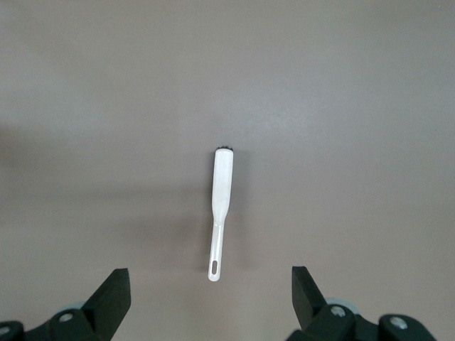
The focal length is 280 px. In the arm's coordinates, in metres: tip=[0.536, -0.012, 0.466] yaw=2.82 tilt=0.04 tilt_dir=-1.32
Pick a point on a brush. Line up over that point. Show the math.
Brush: pixel (221, 184)
Where the gripper would land: (227, 183)
Error right in the picture ~ -0.011 m
Error up in the picture ~ -0.001 m
Picture right, in the arm's axes = (cos(yaw), sin(yaw)) = (cos(2.82), sin(2.82)) = (-0.949, 0.316)
Picture up, in the arm's axes = (-sin(yaw), cos(yaw)) = (-0.316, -0.949)
Move = error right * picture right + error up * picture up = -0.011 * (-0.949, 0.316) + (-0.001) * (-0.316, -0.949) = (0.011, -0.003) m
New position = tip + move = (0.536, -0.012) + (0.011, -0.003) = (0.547, -0.015) m
Distance to move = sqrt(0.011**2 + (-0.003)**2) = 0.011 m
Lined up to begin with (within 0.02 m)? 0.011 < 0.02, so yes
